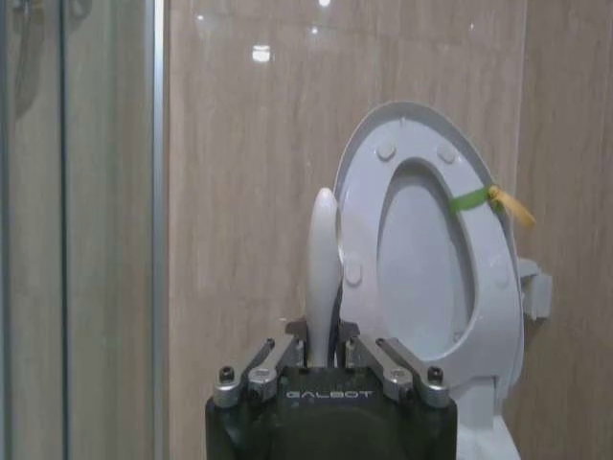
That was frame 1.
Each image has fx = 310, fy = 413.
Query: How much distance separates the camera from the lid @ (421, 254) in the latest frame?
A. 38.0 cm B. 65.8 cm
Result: B
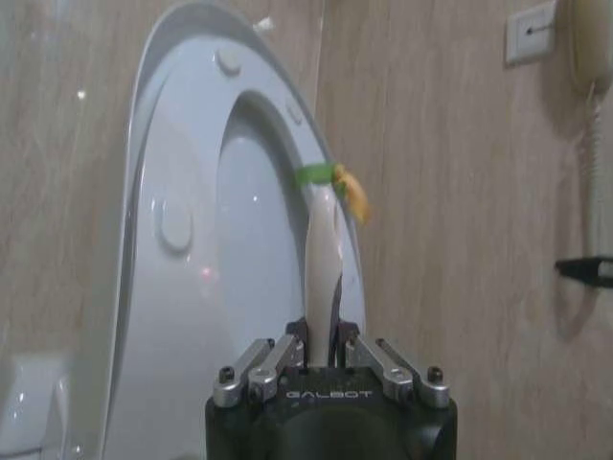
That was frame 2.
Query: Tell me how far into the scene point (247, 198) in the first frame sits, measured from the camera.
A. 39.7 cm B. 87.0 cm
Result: B
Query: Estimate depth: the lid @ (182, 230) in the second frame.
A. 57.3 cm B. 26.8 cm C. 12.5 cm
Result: B
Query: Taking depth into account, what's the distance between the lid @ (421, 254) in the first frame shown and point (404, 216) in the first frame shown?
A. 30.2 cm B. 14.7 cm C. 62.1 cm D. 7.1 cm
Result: D
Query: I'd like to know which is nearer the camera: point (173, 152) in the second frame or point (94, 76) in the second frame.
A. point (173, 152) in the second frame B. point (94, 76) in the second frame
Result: A
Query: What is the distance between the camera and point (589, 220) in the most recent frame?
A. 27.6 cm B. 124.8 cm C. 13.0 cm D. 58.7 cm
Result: D
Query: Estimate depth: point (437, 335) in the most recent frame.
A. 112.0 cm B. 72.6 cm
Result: B
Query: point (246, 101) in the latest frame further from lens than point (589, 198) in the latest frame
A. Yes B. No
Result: B
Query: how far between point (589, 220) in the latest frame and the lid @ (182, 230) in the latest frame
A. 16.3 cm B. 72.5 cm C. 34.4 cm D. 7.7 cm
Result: B
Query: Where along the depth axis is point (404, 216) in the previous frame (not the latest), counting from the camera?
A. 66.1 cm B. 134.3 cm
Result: A
